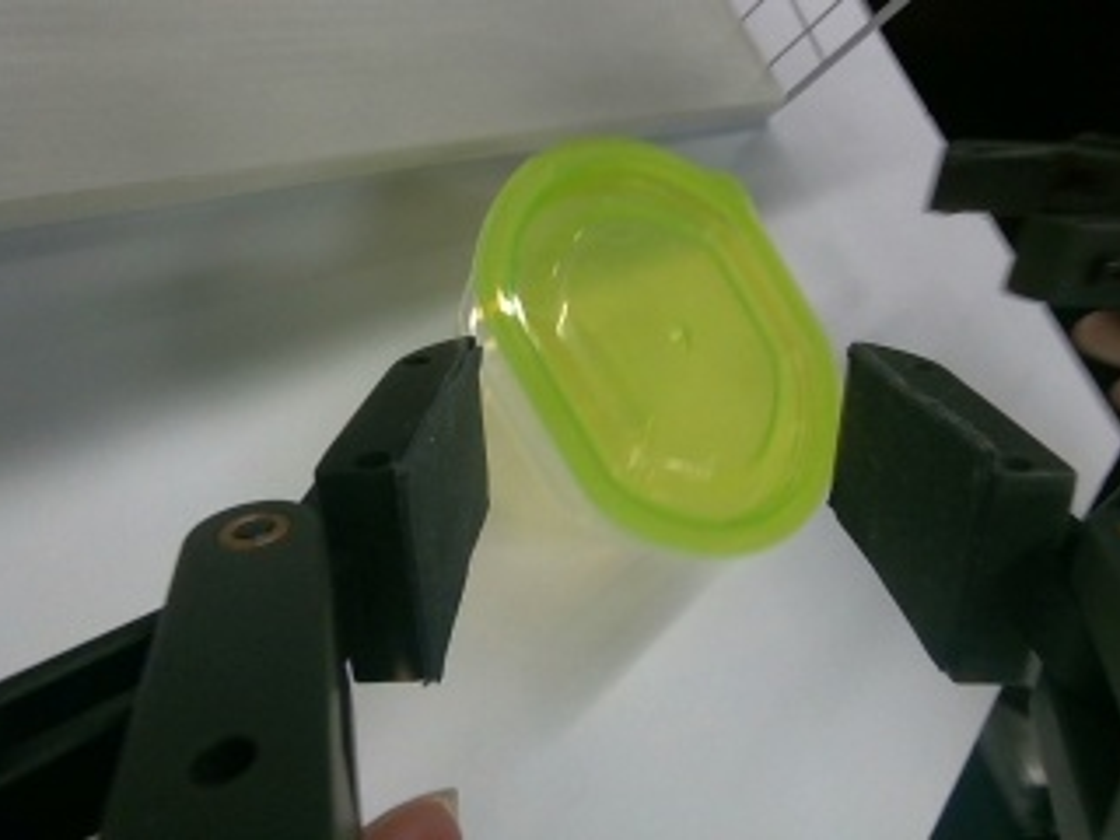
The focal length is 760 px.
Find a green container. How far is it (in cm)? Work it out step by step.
Location: (645, 320)
Edge pixels: (548, 150), (768, 541)
Size in the image = √((768 − 548)² + (541 − 150)²) = 449 px
Real size ≈ 9.8 cm
Distance = focal length × real size / size in the image = 760 × 9.8 / 449 = 16.6 cm
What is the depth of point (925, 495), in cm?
8.9
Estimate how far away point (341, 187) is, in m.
0.206
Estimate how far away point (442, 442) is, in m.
0.089
